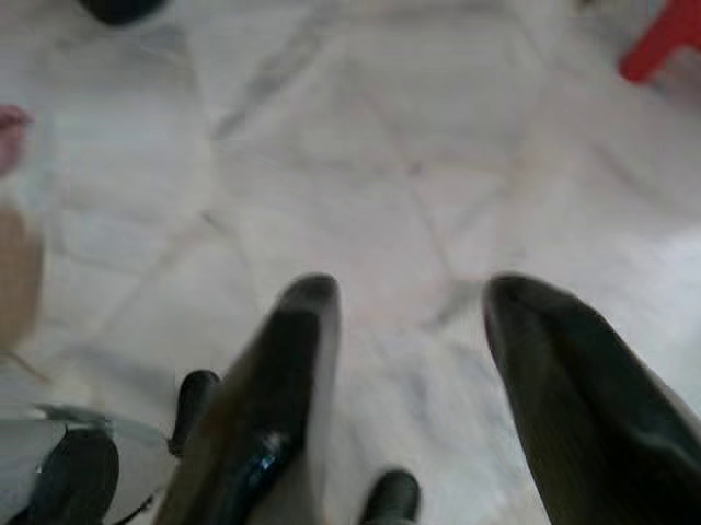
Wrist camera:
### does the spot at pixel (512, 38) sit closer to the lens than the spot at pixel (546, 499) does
no

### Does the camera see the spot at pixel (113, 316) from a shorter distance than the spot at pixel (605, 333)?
no

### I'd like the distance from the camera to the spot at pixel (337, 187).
83.1 cm

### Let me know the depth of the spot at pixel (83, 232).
89.4 cm

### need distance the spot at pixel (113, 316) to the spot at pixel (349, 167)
51.9 cm

